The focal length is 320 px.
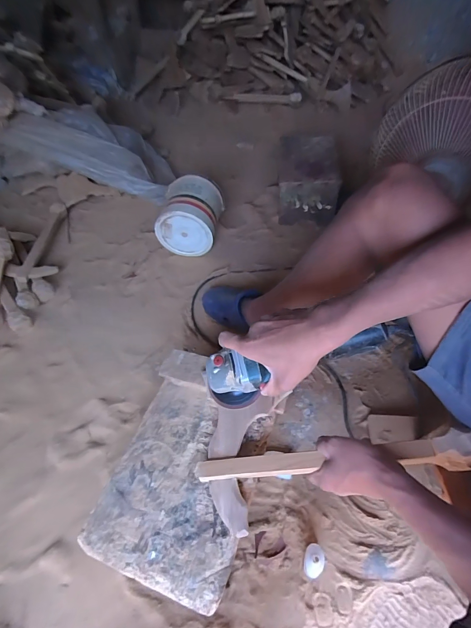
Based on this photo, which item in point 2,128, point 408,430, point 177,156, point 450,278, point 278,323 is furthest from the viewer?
point 177,156

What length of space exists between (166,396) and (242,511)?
22.7 cm

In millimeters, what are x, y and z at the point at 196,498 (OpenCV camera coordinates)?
(-54, 265, 461)

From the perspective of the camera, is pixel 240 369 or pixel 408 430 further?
pixel 408 430

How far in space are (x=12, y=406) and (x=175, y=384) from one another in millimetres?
425

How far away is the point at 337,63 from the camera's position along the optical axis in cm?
154.3

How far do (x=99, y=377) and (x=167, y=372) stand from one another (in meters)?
0.29

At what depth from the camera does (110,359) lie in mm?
816

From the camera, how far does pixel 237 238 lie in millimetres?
1115

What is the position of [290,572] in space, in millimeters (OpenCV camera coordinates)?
(91, 423, 515)

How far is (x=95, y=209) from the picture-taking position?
1204 millimetres

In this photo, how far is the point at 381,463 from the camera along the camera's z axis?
1.197ft

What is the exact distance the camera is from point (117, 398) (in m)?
0.75

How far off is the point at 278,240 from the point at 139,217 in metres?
0.50

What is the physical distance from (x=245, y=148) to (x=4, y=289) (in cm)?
110.9

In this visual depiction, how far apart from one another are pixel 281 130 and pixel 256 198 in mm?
511

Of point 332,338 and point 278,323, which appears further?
point 278,323

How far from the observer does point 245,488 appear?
1.517ft

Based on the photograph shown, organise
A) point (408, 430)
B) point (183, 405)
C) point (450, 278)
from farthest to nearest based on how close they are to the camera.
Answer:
point (408, 430) > point (183, 405) > point (450, 278)

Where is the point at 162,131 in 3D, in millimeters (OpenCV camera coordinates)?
(-328, -823, 1469)

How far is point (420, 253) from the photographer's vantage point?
1.142 feet

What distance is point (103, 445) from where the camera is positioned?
26.82 inches

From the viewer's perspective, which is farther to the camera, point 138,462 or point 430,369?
point 138,462
